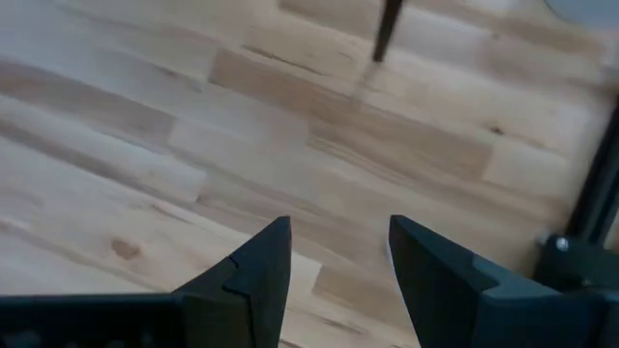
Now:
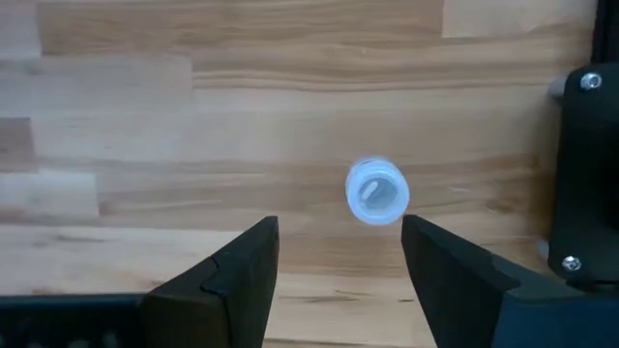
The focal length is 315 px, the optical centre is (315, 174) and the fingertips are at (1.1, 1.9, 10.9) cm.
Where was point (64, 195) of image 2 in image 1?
[174, 178]
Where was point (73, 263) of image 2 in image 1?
[155, 229]
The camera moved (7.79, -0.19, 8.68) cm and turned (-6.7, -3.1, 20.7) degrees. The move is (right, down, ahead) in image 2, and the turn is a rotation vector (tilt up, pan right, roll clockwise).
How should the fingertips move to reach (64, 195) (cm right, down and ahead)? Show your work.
Same point in image 1: (174, 178)
Lens distortion: small
Without the rotation = (174, 178) rotated by (6.7, 3.1, -20.7) degrees = (198, 188)
Disparity in x = 198 - 64 = 134 px
Pixels from centre = 198 - 315 = -117 px
Depth = (focal length × move right - pixels from centre × move ahead) / disparity = (315 × 7.79 - (-117) × 8.68) / 134 = (2453.85 - (-1015.56)) / 134 = 3469.41 / 134 = 25.9 cm
Right of the camera ≈ -20.9 cm
Down from the camera ≈ 1.8 cm
Offset = (right, down, depth) - fingertips = (-20.9, 1.8, 25.9) - (1.1, 1.9, 10.9) = (-22.0, -0.1, 15.0) cm
Between the fingers? no
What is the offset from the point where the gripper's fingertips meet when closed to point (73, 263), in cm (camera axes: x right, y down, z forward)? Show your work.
Same point in image 1: (155, 229)
Lens distortion: small
Without the rotation = (155, 229) rotated by (6.7, 3.1, -20.7) degrees = (201, 239)
Disparity in x = 201 - 73 = 128 px
Pixels from centre = 201 - 315 = -114 px
Depth = (focal length × move right - pixels from centre × move ahead) / disparity = (315 × 7.79 - (-114) × 8.68) / 128 = (2453.85 - (-989.52)) / 128 = 3443.37 / 128 = 26.9 cm
Right of the camera ≈ -21.0 cm
Down from the camera ≈ 7.7 cm
Offset = (right, down, depth) - fingertips = (-21.0, 7.7, 26.9) - (1.1, 1.9, 10.9) = (-22.1, 5.8, 16.0) cm
Between the fingers? no
